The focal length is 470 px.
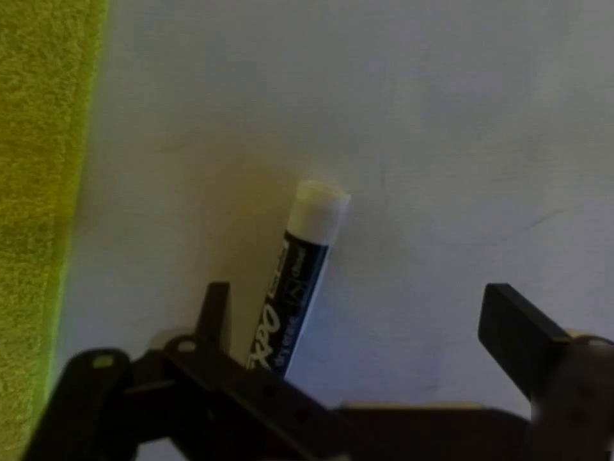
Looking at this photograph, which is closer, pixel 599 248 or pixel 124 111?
pixel 124 111

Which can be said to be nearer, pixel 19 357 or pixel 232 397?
pixel 232 397

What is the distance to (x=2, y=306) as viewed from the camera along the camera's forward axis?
0.571ft

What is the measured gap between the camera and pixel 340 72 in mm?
162

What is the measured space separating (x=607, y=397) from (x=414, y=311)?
3.75 inches

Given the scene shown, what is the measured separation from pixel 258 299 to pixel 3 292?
0.324 feet

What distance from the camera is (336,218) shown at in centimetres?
16.3

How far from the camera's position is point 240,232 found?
17.5 centimetres

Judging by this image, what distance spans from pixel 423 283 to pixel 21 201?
0.15 metres

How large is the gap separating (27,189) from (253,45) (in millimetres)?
96

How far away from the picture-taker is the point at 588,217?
0.18 m

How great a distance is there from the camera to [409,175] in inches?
6.82

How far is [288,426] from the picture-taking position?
0.268 feet

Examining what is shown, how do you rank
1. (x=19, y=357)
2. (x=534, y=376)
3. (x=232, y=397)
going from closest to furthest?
(x=232, y=397) → (x=534, y=376) → (x=19, y=357)

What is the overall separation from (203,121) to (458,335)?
0.13 meters

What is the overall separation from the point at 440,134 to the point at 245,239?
0.08 meters

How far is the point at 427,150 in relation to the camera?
0.561ft

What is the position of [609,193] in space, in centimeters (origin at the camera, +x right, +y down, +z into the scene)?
(10.9, -1.3, 17.9)

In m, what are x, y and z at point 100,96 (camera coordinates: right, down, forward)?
(-0.072, -0.047, 0.158)

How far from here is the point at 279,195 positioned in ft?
0.56

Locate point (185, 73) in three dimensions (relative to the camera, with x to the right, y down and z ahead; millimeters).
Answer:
(-42, -54, 159)

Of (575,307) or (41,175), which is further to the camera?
(575,307)

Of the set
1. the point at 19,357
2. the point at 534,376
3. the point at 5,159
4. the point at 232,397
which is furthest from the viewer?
the point at 19,357
